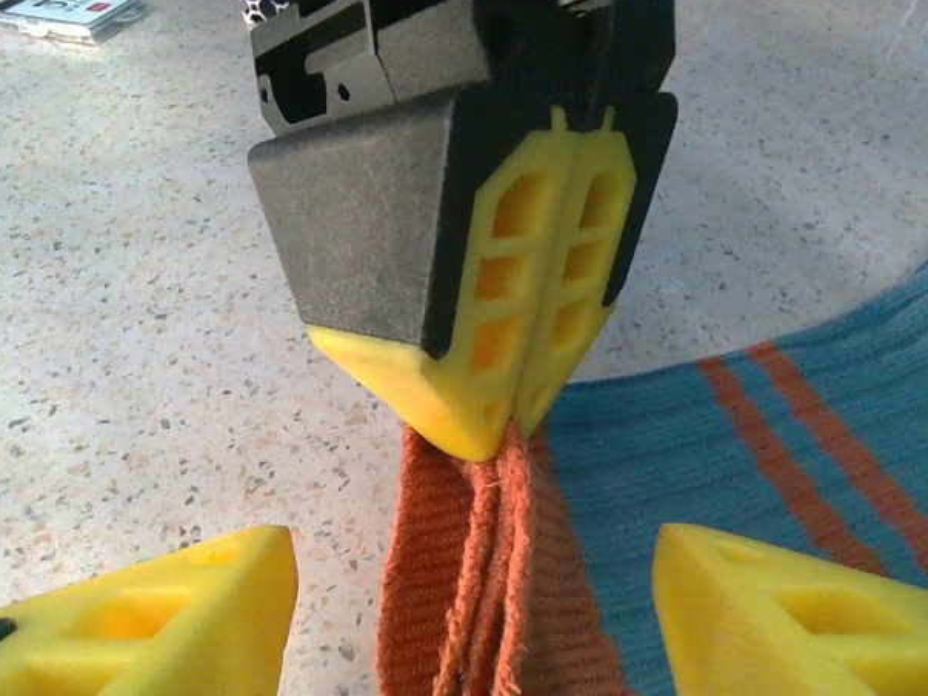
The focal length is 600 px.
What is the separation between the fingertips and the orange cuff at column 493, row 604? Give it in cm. 1.7 cm.
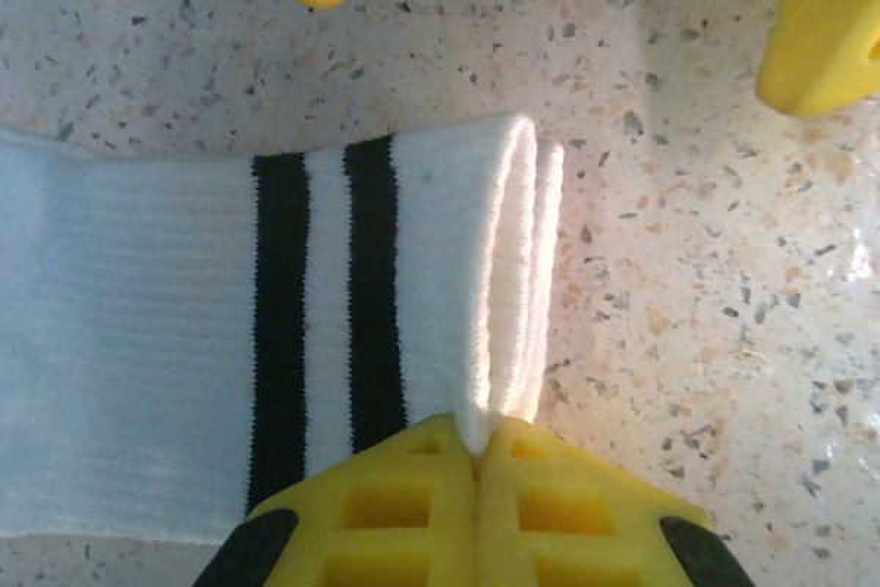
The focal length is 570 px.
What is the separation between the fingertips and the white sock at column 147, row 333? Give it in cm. 6.9 cm.
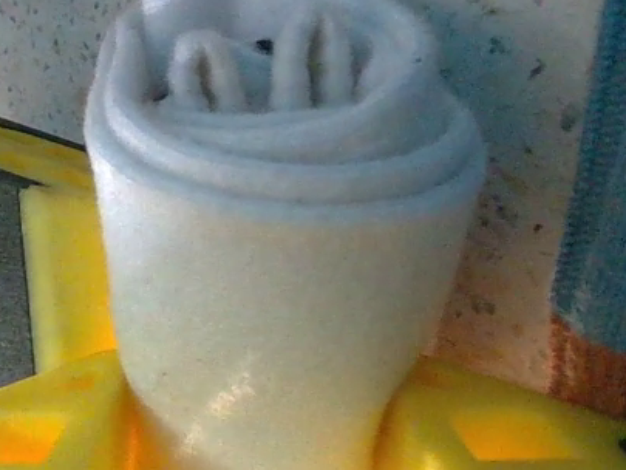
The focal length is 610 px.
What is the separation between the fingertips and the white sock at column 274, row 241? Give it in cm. 4.0 cm.
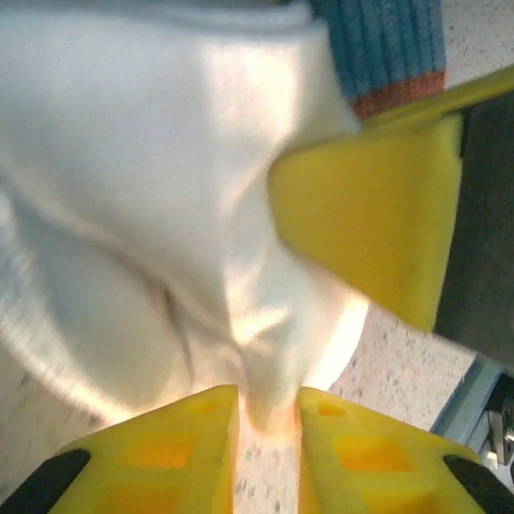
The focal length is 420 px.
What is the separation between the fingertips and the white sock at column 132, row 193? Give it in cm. 5.5 cm.
